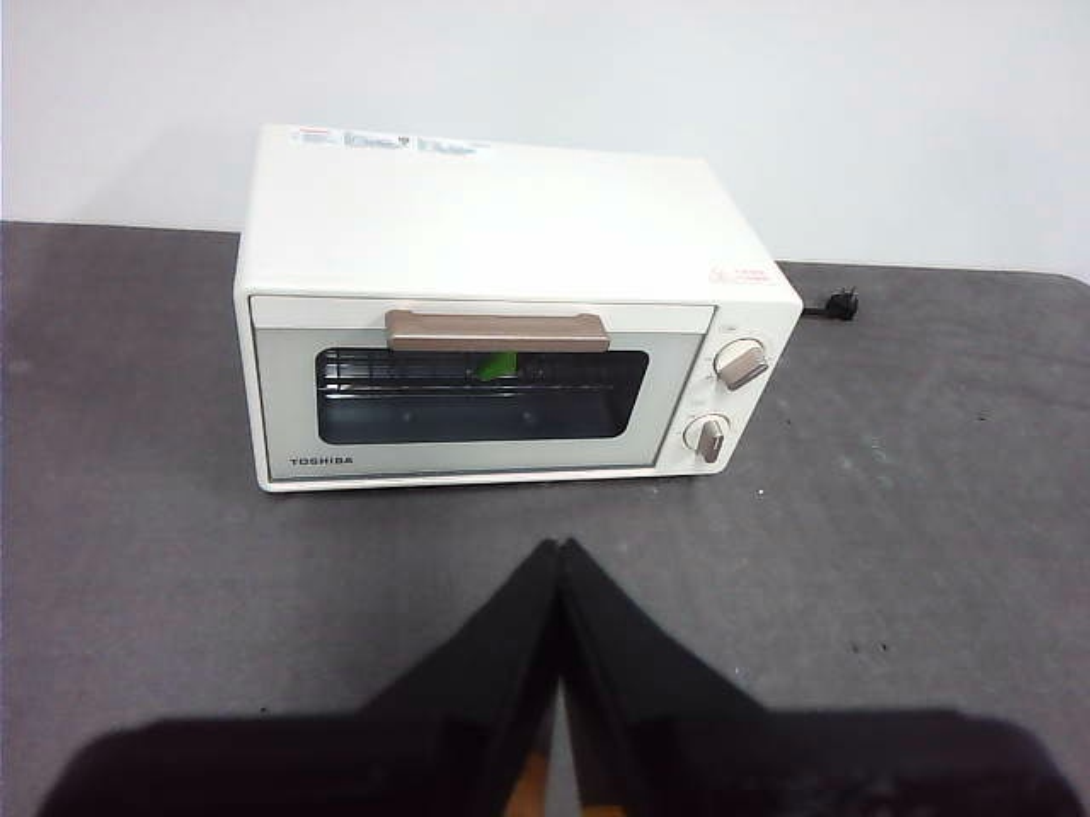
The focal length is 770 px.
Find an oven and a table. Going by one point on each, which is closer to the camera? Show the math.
Oven: pixel (513, 325), depth ≈ 46.5 cm
Table: pixel (920, 494), depth ≈ 71.0 cm
Compare the depths: 46.5 < 71.0
Answer: oven
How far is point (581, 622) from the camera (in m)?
0.099
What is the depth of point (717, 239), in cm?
56.3
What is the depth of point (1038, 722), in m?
0.555
